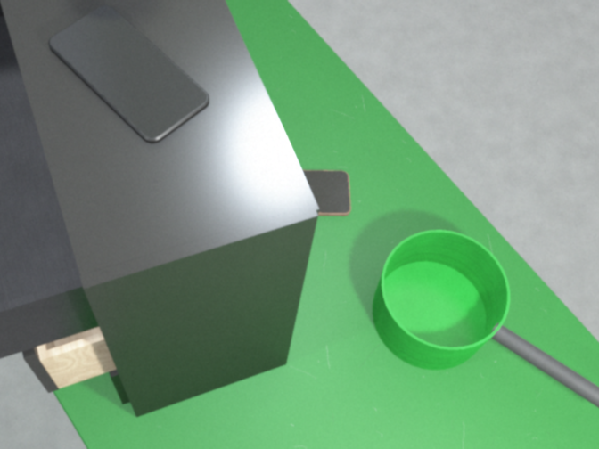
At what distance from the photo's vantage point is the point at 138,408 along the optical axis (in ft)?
3.292

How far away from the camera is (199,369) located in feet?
3.140

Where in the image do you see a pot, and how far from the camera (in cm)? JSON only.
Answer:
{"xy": [456, 309], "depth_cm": 113.7}

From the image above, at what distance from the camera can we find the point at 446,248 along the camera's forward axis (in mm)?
1128

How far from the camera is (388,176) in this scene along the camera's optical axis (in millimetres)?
1234

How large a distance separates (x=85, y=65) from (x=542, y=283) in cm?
73.7

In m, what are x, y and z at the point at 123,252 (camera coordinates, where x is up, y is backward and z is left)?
(-0.024, -0.672, 0.148)

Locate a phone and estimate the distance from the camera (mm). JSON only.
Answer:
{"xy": [129, 73], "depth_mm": 748}

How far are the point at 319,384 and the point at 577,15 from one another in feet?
6.683

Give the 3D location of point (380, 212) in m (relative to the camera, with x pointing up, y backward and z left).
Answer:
(0.018, -1.204, -0.121)

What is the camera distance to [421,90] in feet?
8.102

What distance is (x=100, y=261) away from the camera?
66.7cm

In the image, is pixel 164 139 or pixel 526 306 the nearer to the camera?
pixel 164 139

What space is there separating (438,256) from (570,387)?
261 millimetres

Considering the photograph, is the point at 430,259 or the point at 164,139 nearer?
the point at 164,139

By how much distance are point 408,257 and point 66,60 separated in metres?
0.580

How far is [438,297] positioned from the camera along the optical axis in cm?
114.3

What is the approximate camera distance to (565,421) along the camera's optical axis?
1.078m

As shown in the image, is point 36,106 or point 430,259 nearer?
point 36,106
